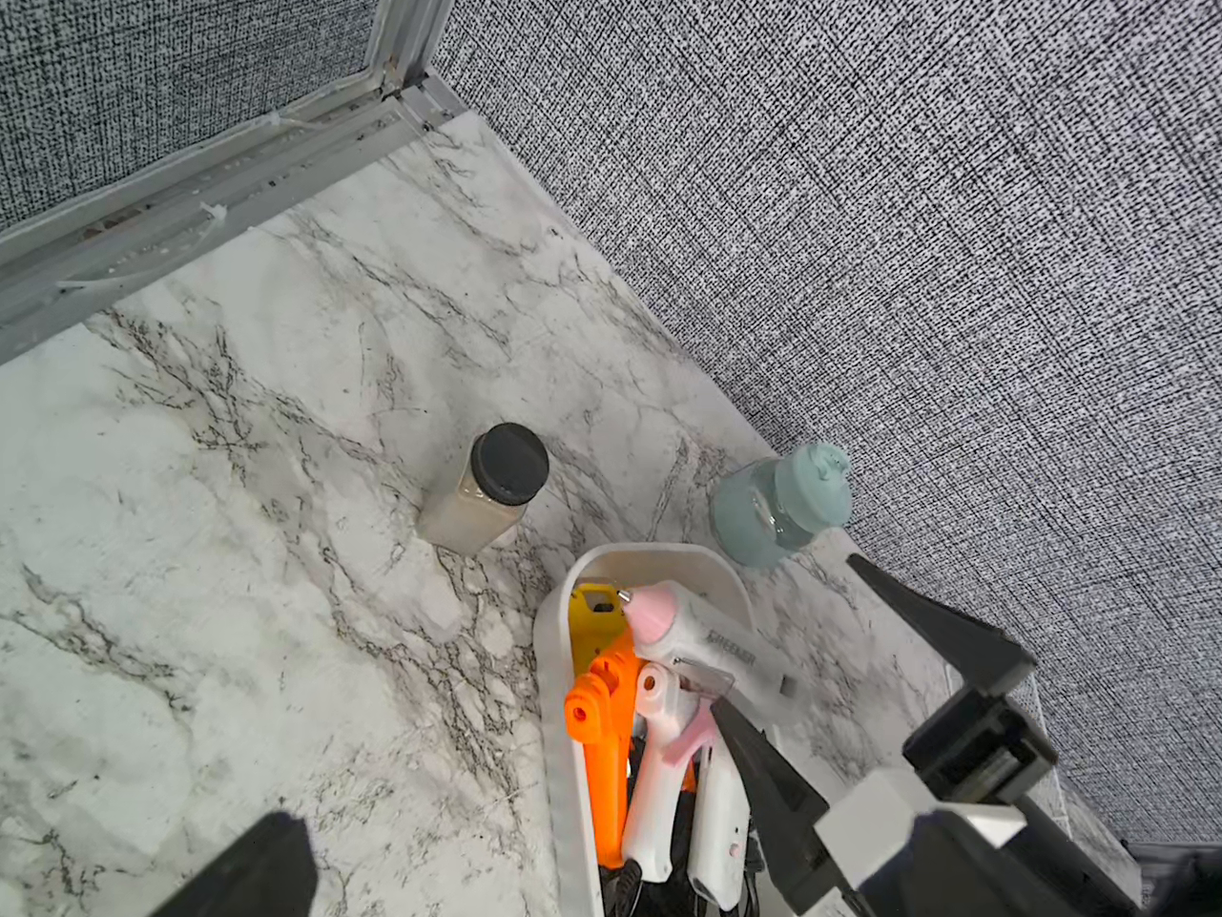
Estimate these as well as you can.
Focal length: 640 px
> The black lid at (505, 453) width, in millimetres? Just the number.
43
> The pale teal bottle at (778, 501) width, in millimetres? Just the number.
72
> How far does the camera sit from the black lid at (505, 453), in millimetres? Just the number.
351
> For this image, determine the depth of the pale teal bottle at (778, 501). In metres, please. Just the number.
0.504
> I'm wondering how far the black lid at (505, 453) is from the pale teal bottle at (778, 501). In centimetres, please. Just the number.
24.8
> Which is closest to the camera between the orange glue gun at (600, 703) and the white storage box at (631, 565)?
orange glue gun
